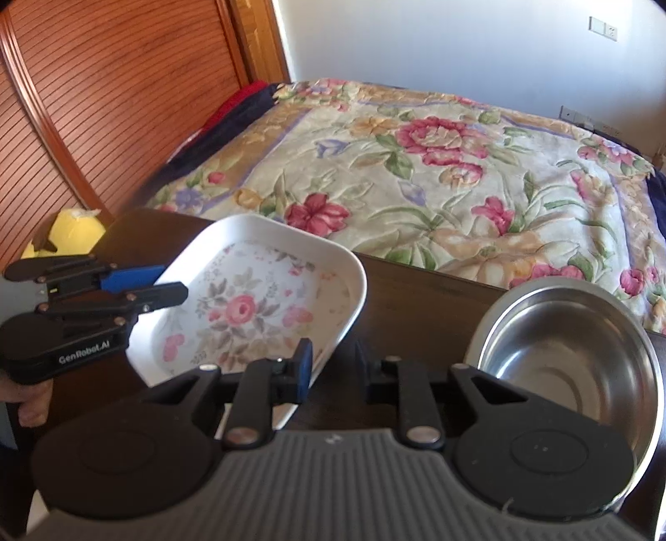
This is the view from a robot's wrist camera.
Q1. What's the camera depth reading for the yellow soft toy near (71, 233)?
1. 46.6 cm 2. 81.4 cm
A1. 1. 46.6 cm

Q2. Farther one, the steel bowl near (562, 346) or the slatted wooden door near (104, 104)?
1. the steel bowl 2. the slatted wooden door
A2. 2. the slatted wooden door

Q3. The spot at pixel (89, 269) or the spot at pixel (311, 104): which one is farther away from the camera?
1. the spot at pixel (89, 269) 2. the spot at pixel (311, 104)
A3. 2. the spot at pixel (311, 104)

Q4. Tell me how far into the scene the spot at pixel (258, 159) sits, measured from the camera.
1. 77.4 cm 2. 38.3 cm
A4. 1. 77.4 cm

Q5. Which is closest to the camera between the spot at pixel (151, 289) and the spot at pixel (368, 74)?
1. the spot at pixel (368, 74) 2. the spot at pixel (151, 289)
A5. 2. the spot at pixel (151, 289)

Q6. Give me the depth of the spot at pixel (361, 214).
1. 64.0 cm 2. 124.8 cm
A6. 1. 64.0 cm

